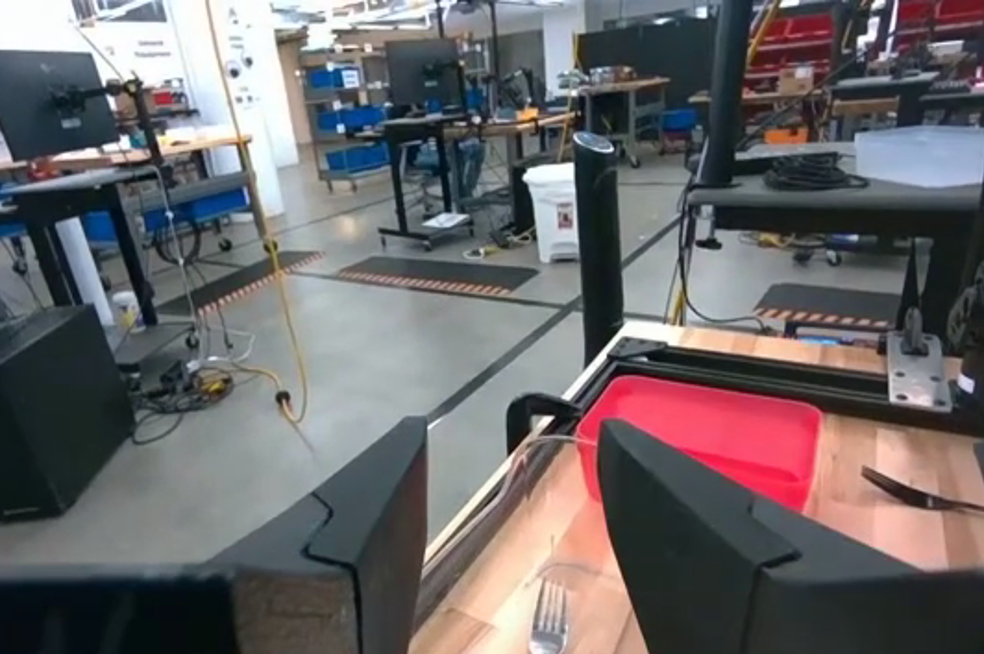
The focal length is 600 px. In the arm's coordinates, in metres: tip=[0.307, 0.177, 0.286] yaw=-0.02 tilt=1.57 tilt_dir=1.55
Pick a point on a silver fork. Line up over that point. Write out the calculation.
Silver fork: at (548, 619)
Going straight down, the gripper lands: below the picture
Offset right in the picture ~ 0.020 m
Offset up in the picture ~ 0.229 m
Picture right, in the arm's axes = (cos(yaw), sin(yaw)) = (cos(-0.02), sin(-0.02)) = (1.000, -0.020)
Picture up, in the arm's axes = (-sin(yaw), cos(yaw)) = (0.020, 1.000)
Move = offset right * picture right + offset up * picture up = 0.020 * (1.000, -0.020) + 0.229 * (0.020, 1.000) = (0.025, 0.229) m
Target = tip + move = (0.307, 0.177) + (0.025, 0.229) = (0.332, 0.406) m
Length of the move = sqrt(0.025**2 + 0.229**2) = 0.230 m
Already lined up (within 0.02 m)? 0.230 >= 0.02, so no
